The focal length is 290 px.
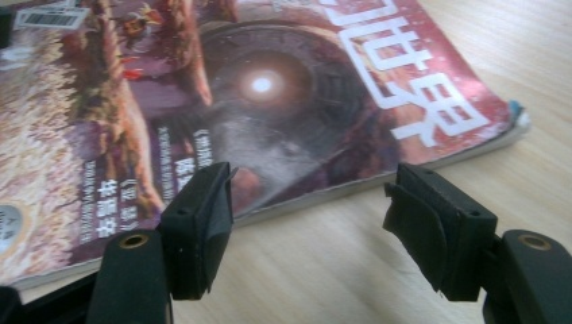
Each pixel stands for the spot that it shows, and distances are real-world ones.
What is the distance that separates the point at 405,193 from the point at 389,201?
3.5cm

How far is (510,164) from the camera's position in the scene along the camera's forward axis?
128mm

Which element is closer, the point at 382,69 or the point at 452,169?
the point at 452,169

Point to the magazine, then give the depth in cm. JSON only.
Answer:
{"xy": [270, 88], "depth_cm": 14.5}

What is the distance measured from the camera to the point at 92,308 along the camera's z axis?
1.85 inches

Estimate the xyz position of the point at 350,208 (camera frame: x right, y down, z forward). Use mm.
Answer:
(25, 18, 115)

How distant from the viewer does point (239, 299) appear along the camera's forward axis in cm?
10.1

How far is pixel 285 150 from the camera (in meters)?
0.128

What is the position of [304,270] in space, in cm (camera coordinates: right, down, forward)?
(0.7, 3.9, 10.5)

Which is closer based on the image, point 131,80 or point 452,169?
point 452,169

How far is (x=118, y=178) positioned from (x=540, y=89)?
20.6 centimetres

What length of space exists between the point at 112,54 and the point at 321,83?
0.117 m

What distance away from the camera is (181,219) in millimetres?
64

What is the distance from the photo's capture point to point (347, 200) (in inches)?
4.60

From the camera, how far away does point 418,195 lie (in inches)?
3.12

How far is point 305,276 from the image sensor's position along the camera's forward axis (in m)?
0.104

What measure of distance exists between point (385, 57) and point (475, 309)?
118mm
